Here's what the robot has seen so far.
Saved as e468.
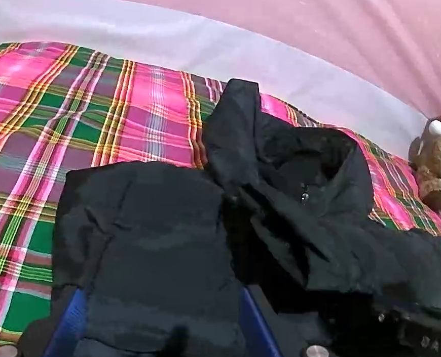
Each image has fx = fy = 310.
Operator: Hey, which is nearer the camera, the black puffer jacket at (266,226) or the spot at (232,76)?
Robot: That would be the black puffer jacket at (266,226).
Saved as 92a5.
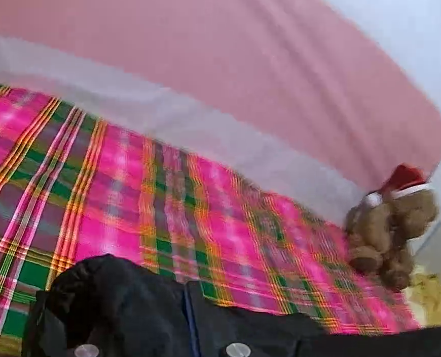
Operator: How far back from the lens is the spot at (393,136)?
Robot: It's about 41.0 inches away.
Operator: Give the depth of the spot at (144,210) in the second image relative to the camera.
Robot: Close to 22.6 inches.
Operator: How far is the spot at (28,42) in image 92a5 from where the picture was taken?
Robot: Somewhere near 26.0 inches.
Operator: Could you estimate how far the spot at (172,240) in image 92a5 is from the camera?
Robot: Approximately 21.4 inches.
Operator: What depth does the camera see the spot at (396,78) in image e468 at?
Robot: Somewhere near 32.2 inches.
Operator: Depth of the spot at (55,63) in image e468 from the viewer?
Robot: 20.8 inches.
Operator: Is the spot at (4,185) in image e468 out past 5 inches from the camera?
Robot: yes
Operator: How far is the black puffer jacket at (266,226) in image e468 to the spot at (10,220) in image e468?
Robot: That's roughly 8.6 inches.
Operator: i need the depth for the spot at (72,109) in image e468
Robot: The camera is 16.5 inches from the spot at (72,109) in image e468.
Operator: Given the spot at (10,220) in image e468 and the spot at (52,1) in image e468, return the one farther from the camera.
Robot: The spot at (52,1) in image e468 is the farther one.
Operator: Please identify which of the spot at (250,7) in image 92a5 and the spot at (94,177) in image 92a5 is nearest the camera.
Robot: The spot at (94,177) in image 92a5, it seems.
